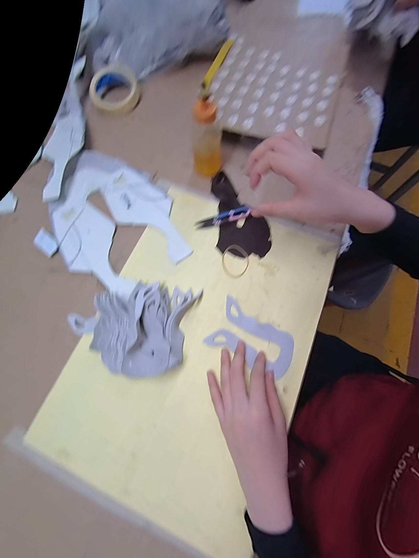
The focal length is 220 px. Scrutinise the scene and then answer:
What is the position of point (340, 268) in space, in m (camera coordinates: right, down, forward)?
(0.451, -0.037, 0.760)

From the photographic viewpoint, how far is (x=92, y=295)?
34.9 centimetres

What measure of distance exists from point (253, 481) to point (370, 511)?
0.114 m

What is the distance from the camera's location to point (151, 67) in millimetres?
484

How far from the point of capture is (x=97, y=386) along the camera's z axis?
0.311 m

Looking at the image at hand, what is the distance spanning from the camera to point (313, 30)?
62.3 centimetres

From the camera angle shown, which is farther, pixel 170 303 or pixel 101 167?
pixel 101 167

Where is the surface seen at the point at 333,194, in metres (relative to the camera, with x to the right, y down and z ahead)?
(0.137, -0.094, 0.244)

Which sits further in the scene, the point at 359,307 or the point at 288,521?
the point at 359,307

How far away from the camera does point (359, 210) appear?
0.834ft

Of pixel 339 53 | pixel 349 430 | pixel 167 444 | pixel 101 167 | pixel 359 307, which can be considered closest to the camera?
pixel 167 444

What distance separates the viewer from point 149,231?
1.245 ft

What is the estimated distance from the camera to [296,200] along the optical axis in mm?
255

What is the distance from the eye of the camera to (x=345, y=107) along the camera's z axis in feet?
1.455

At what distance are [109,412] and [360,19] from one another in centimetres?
94.0

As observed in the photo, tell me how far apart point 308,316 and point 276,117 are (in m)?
0.355

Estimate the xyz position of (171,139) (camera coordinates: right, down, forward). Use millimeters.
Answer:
(-82, -304, 478)

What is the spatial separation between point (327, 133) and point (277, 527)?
22.22 inches

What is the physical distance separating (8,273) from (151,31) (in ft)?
1.794

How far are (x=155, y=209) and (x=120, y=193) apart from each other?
0.075 m

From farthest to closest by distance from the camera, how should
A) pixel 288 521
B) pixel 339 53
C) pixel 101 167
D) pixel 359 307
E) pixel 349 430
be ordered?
pixel 359 307
pixel 339 53
pixel 101 167
pixel 349 430
pixel 288 521

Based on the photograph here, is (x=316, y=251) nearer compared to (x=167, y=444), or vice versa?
(x=167, y=444)

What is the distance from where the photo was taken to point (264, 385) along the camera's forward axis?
27.5 cm
